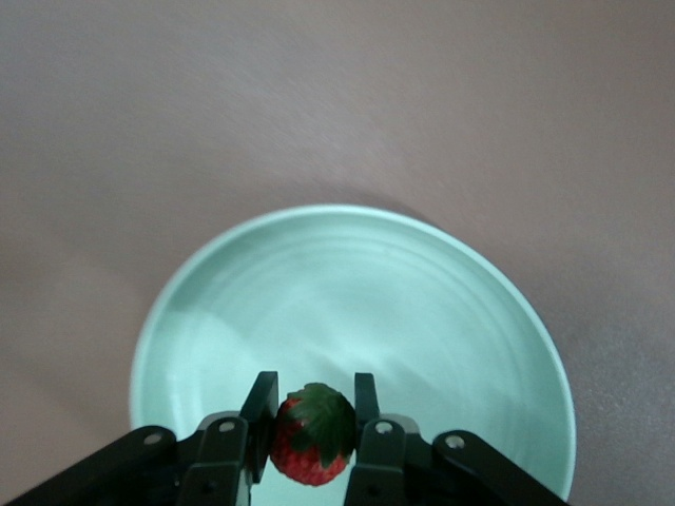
* **true distance the strawberry near column 311, row 432 to the mint-green plate near column 443, row 316:** 90 mm
* **the spot at pixel column 460, row 117 z-depth:** 184 mm
* **distant one of the mint-green plate near column 443, row 316, the strawberry near column 311, row 432:** the mint-green plate
* **the spot at pixel column 501, row 438 ↔ the spot at pixel column 358, row 213 distance:** 124 mm
